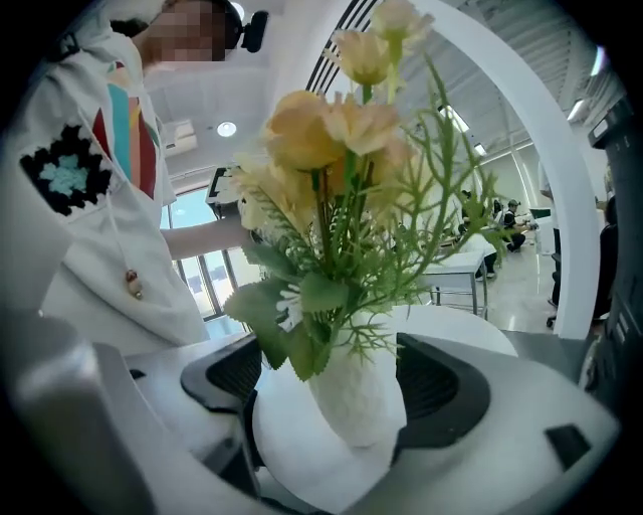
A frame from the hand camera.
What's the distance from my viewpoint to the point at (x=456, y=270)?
Its depth is about 946 mm.
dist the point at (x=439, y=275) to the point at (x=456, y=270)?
approx 160 mm
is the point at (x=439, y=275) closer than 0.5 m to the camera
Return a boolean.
false
